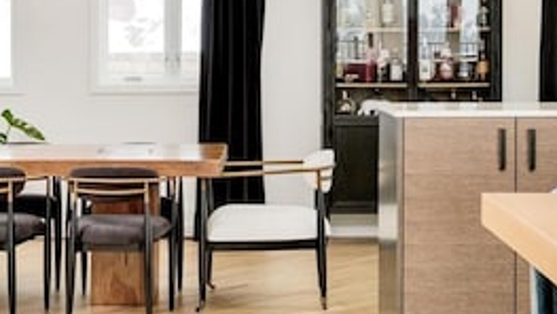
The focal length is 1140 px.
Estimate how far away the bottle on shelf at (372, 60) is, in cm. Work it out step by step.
Opposite edges: (372, 32), (371, 82)
Real span ≈ 33.1 cm
Span in pixels = √((372 - 371)² + (82 - 32)²) = 50 px
Distance from the camera = focal length · real span / span in pixels = 1140 · 33.1 / 50 = 754.7 cm
